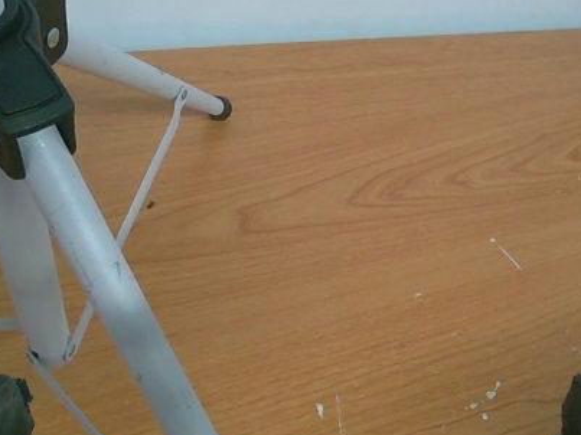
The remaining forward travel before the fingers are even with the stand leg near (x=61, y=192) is 53 millimeters.
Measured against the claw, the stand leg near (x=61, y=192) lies left.
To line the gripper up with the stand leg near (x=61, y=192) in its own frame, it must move 17 millimeters up.
